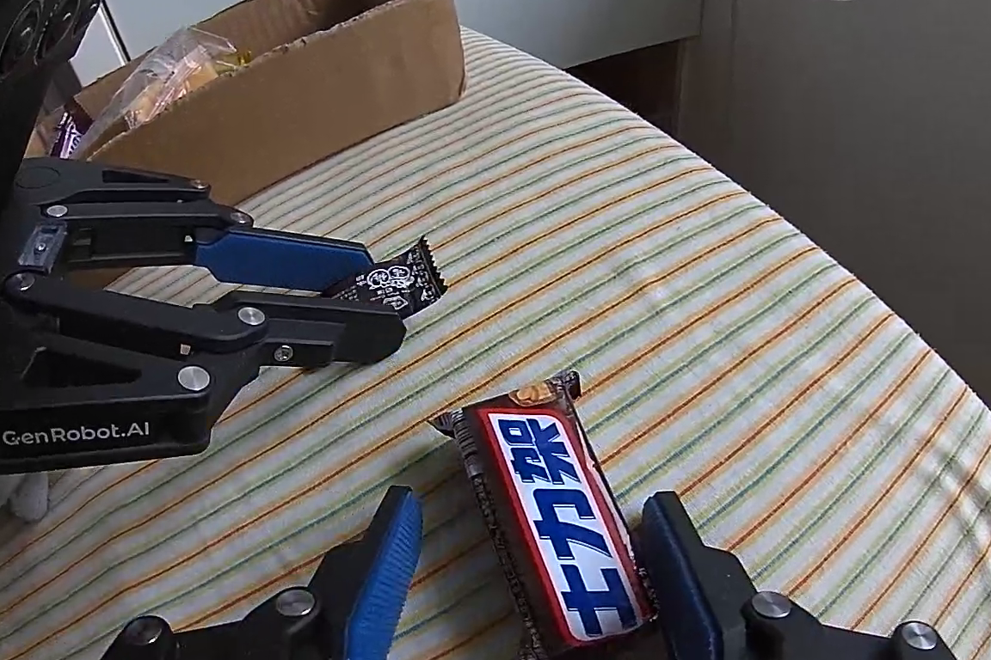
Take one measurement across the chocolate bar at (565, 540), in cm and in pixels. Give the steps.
Actual size ≈ 2.7 cm
Endpoints: (501, 562), (624, 522)
Size in the image = √((624 - 501)² + (562 - 522)²) = 129 px
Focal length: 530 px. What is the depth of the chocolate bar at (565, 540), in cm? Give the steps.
Depth = focal length · actual size / size in the image = 530 · 2.7 / 129 = 11.1 cm
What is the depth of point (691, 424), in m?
0.135
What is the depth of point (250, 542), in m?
0.125
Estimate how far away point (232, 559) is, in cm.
12.2
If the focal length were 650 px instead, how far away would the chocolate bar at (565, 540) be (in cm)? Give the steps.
Depth = focal length · actual size / size in the image = 650 · 2.7 / 129 = 13.6 cm
